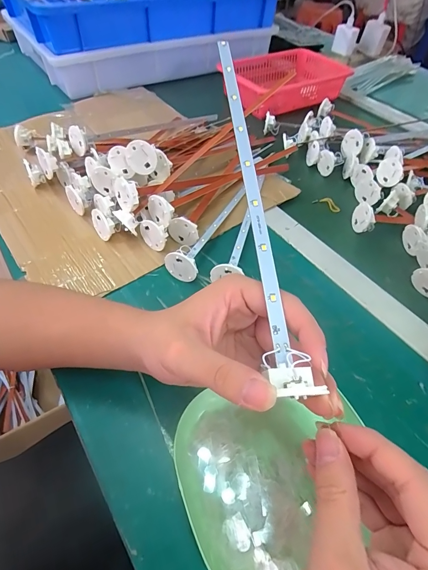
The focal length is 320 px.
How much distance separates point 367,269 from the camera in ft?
1.319

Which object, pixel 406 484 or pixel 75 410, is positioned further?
pixel 75 410

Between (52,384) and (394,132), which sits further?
(52,384)

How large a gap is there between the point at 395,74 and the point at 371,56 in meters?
0.071

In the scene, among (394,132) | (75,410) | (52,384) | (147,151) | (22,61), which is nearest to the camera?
(75,410)

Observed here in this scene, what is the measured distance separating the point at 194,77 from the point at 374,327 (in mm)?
687

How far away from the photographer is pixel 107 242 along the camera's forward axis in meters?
0.397

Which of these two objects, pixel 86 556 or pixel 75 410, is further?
pixel 86 556

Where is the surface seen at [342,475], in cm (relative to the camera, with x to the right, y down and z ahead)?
(6.3, 9.3, 15.7)

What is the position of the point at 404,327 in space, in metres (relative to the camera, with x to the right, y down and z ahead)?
(0.197, 0.043, 0.333)

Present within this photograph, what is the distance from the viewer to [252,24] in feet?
2.427

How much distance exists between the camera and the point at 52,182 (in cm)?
46.2

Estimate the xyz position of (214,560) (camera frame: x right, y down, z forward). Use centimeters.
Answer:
(0.0, 18.1, 21.2)

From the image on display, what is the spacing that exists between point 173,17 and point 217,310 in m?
0.709

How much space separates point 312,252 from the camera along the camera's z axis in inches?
15.91

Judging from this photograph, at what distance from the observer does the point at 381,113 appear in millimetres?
684

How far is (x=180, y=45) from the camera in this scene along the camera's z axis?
66.6 centimetres

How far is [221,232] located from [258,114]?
34.7 centimetres

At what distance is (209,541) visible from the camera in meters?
0.220

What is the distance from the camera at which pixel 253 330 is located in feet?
0.707

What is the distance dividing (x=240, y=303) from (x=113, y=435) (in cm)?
17.2

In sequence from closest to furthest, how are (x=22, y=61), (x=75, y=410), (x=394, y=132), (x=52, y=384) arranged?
(x=75, y=410), (x=394, y=132), (x=22, y=61), (x=52, y=384)

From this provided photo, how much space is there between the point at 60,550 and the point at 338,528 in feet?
1.327
